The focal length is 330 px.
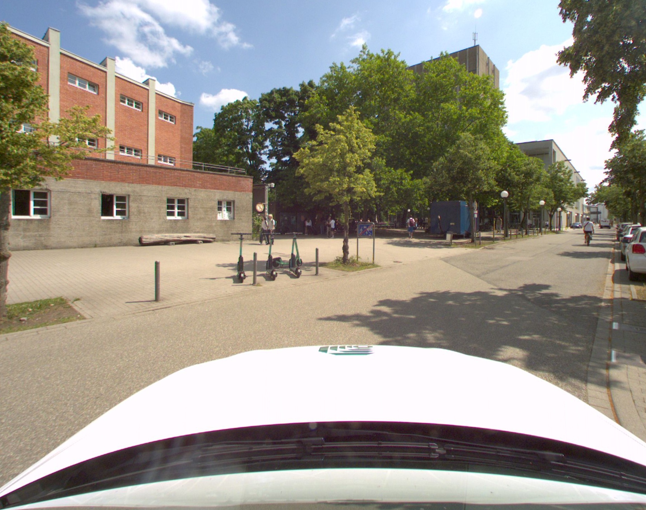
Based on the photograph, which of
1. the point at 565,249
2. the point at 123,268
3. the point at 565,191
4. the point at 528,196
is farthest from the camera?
the point at 565,191

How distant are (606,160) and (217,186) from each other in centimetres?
2186

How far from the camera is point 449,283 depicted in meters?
8.72

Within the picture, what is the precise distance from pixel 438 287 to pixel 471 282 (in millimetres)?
1286

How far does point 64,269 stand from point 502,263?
14790 millimetres

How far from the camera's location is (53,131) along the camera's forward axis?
5.58m

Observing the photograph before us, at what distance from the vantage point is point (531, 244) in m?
23.6

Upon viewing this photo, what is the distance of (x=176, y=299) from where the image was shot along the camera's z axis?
7.16 m

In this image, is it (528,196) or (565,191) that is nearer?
(528,196)

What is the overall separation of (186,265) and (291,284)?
178 inches

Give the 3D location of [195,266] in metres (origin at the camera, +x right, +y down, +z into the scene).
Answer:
(-4.16, 0.33, 11.31)

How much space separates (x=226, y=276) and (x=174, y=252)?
258 inches

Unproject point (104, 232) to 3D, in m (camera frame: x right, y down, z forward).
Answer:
(-10.21, -1.11, 16.22)

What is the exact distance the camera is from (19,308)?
20.6 ft

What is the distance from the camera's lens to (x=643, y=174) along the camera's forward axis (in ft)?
50.9

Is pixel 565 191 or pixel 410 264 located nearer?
pixel 410 264

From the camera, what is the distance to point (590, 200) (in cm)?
4520

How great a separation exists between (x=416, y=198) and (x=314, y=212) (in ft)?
44.4

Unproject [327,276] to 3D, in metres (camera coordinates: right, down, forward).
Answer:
(0.17, 0.60, 9.88)

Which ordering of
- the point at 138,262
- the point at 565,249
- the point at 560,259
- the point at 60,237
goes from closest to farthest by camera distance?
the point at 138,262
the point at 560,259
the point at 60,237
the point at 565,249

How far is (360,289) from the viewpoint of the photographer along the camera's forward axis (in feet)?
25.9

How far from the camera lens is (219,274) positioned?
983cm

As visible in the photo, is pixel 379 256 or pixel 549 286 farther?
pixel 379 256
